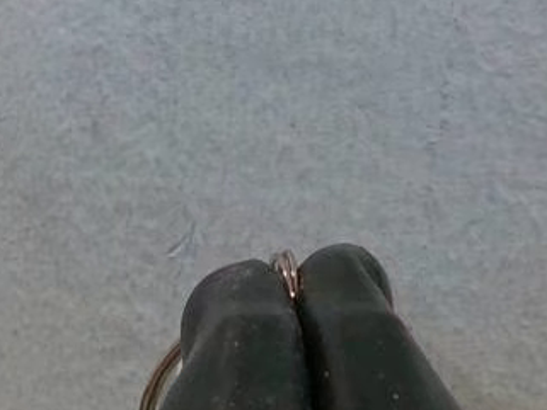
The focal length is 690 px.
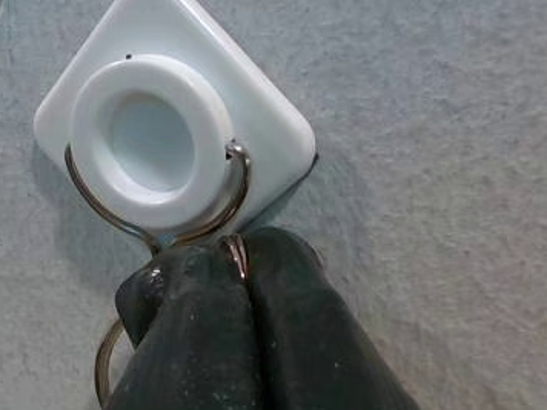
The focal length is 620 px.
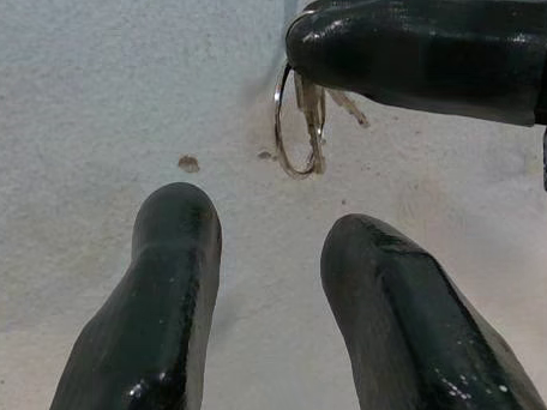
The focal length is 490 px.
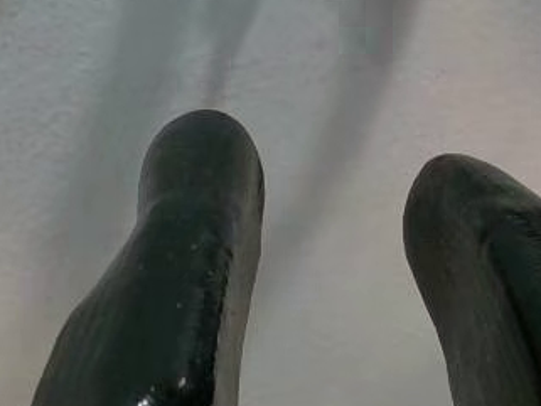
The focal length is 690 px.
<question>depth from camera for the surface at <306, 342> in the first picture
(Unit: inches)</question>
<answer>Approx. 3.3 inches</answer>
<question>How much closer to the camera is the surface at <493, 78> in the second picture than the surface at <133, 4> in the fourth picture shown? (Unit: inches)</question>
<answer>4.8 inches</answer>
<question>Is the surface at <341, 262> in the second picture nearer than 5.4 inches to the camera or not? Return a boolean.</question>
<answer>True</answer>
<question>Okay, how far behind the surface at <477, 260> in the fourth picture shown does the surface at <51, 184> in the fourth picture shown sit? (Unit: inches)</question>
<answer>Approx. 6.1 inches</answer>
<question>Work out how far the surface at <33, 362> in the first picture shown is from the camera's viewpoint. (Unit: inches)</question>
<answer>Approx. 5.9 inches</answer>
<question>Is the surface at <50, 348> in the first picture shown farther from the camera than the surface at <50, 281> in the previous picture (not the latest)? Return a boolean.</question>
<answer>False</answer>
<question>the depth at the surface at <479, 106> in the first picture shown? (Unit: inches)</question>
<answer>Approx. 4.2 inches</answer>
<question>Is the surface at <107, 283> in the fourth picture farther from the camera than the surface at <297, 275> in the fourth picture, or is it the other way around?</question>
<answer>The surface at <297, 275> in the fourth picture</answer>
